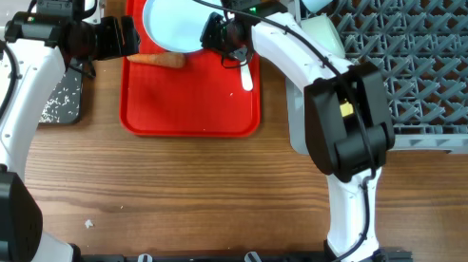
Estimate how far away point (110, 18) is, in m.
0.708
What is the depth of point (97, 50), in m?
0.699
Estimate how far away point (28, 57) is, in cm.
51.1
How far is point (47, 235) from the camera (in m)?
0.590
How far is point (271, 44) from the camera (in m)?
0.638
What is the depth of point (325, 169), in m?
0.557
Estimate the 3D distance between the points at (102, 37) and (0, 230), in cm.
36.5
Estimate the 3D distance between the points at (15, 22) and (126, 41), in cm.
21.4
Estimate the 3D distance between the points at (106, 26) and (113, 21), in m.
0.016
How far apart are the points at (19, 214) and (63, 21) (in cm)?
24.5
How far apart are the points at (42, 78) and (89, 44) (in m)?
0.171
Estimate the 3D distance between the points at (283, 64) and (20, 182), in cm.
38.6
